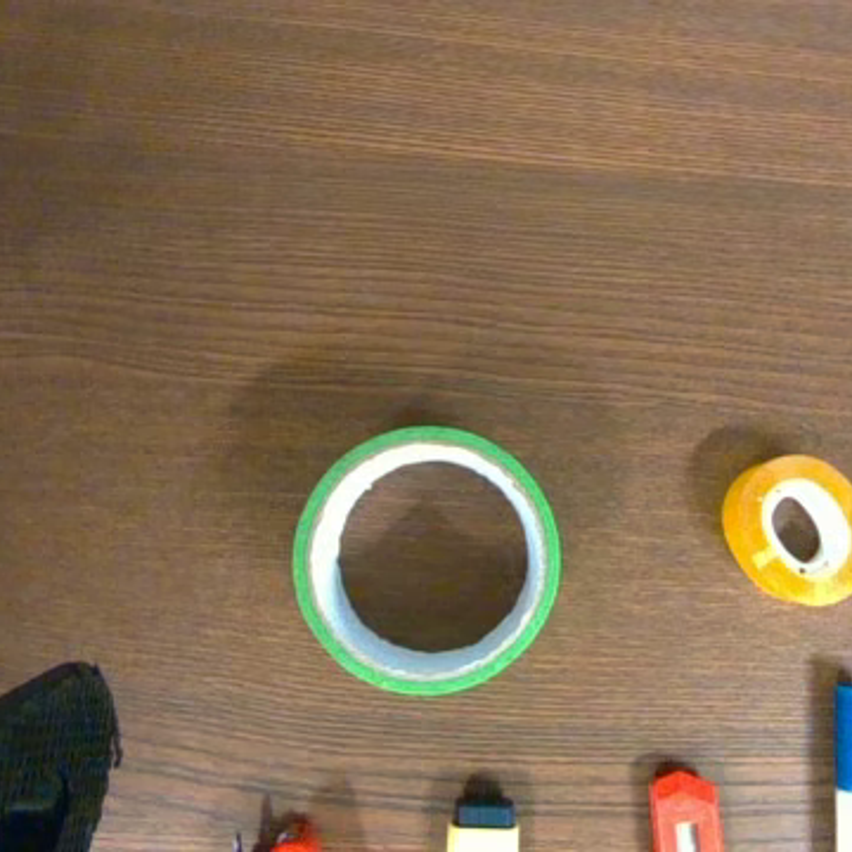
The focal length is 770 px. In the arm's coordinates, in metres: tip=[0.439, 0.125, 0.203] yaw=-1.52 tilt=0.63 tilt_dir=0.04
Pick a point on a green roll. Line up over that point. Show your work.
Green roll: pixel (427, 562)
Where the gripper would land: (489, 608)
Offset right in the picture ≈ -0.025 m
Offset up in the picture ≈ 0.018 m
Picture right, in the arm's axes = (cos(yaw), sin(yaw)) = (cos(-1.52), sin(-1.52)) = (0.051, -0.999)
Picture up, in the arm's axes = (-sin(yaw), cos(yaw)) = (0.999, 0.051)
Move = offset right * picture right + offset up * picture up = -0.025 * (0.051, -0.999) + 0.018 * (0.999, 0.051) = (0.017, 0.026) m
New position = tip + move = (0.439, 0.125) + (0.017, 0.026) = (0.456, 0.151) m
Length of the move = sqrt(0.017^2 + 0.026^2) = 0.031 m
Lined up to begin with (within 0.02 m)? 0.031 >= 0.02, so no
